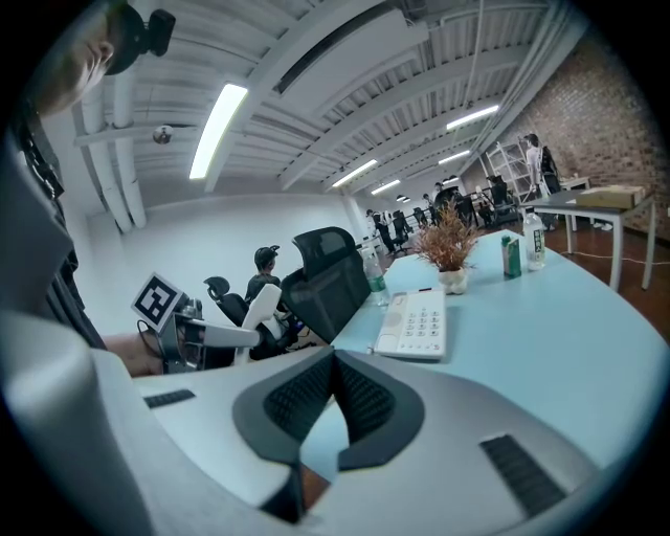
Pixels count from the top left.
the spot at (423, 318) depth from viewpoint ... 0.34 m
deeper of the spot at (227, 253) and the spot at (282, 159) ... the spot at (282, 159)
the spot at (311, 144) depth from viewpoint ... 2.43 m
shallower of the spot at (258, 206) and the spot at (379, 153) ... the spot at (258, 206)
